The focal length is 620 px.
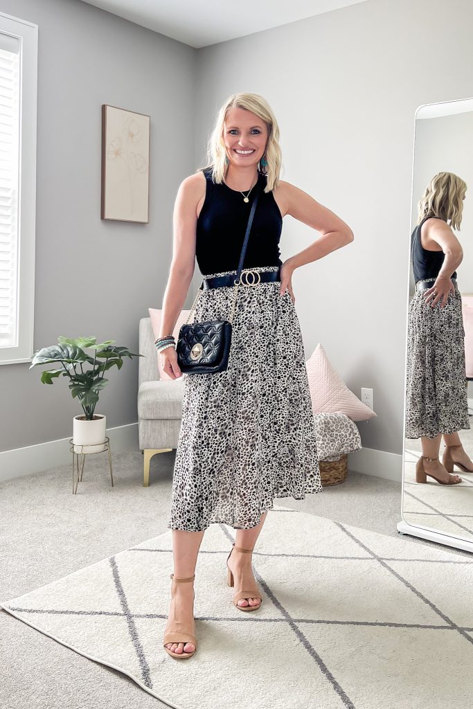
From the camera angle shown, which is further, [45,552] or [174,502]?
[45,552]

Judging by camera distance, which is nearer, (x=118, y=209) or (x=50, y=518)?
(x=50, y=518)

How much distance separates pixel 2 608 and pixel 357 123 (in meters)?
2.76

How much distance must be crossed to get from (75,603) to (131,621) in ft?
0.70

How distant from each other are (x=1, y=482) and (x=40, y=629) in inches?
57.8

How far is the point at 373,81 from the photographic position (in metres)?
3.17

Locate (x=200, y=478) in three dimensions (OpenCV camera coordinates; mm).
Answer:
(-98, 336, 1694)

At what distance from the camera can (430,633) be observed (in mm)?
1794

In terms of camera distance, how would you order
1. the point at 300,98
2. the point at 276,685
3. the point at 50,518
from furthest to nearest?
1. the point at 300,98
2. the point at 50,518
3. the point at 276,685

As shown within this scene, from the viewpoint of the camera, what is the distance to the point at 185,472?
1.72 metres

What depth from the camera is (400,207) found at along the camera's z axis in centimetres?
315

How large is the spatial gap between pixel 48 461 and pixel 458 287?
225cm

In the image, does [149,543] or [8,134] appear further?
[8,134]

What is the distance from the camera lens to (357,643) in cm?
173

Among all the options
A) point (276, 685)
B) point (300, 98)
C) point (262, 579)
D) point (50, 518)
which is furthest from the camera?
point (300, 98)

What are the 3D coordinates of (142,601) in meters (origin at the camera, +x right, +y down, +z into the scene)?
(-0.29, 0.76, 1.92)

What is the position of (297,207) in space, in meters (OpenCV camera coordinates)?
(0.18, -0.44, 1.85)

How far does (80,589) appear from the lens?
200 centimetres

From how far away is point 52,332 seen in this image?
333cm

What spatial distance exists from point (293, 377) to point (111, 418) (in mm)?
2129

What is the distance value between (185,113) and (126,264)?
1082 millimetres

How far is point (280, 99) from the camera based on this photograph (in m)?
3.56

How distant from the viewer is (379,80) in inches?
124
